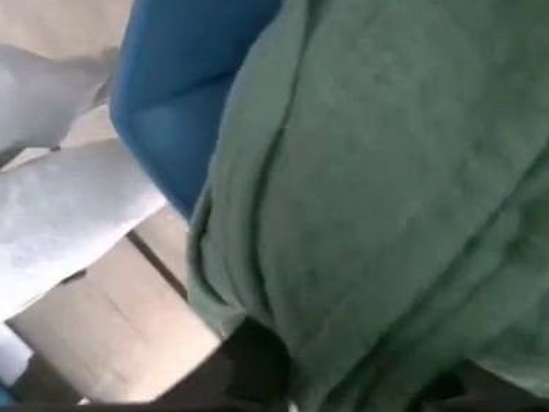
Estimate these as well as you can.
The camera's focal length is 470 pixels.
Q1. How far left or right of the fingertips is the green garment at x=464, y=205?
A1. 0.023 m to the right.

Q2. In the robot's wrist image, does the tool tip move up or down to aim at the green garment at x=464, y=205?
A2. Up.

